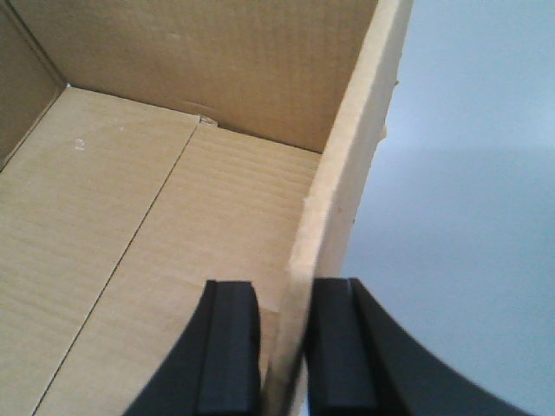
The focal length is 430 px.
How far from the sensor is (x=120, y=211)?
32.7cm

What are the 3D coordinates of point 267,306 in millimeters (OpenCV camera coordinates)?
(-6, 69, 261)

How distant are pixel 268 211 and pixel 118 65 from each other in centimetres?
16.5

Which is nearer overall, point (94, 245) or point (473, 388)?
point (473, 388)

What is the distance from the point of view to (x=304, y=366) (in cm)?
9.9

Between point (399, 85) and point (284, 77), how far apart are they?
0.383 meters

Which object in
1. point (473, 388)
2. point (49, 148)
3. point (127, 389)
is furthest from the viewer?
point (49, 148)

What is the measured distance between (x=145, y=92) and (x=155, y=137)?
0.130ft

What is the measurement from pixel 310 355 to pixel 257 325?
0.013 meters

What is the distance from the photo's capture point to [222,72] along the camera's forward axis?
0.301 meters

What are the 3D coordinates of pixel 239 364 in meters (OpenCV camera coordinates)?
(-0.007, 0.031, 0.077)

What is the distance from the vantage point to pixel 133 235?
0.318 meters

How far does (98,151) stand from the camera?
1.154ft

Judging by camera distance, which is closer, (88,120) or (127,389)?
(127,389)

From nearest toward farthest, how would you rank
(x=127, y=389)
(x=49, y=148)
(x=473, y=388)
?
(x=473, y=388) → (x=127, y=389) → (x=49, y=148)

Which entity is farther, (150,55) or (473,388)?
(150,55)

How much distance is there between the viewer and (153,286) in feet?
0.977

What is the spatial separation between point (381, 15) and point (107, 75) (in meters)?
0.296

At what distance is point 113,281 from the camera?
11.93 inches

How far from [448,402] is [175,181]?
0.960ft

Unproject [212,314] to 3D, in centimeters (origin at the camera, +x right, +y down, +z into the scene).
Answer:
(-1.4, 2.6, 9.3)

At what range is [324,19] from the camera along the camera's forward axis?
0.220m

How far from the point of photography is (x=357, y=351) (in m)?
0.082
